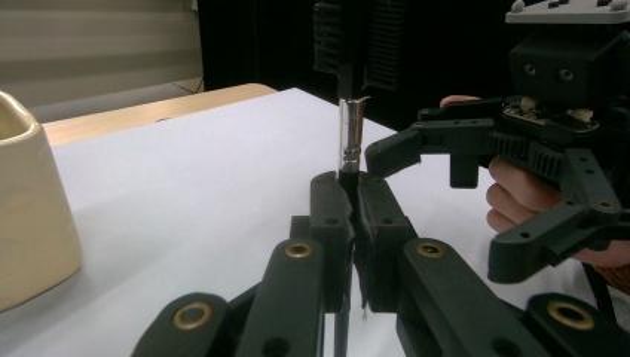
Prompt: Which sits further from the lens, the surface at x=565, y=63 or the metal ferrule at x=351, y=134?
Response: surface at x=565, y=63

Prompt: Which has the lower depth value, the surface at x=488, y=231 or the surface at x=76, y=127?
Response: surface at x=488, y=231

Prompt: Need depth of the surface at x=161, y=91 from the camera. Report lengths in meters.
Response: 1.662

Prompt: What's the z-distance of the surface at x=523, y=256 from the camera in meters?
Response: 0.113

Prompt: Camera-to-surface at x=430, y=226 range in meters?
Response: 0.335

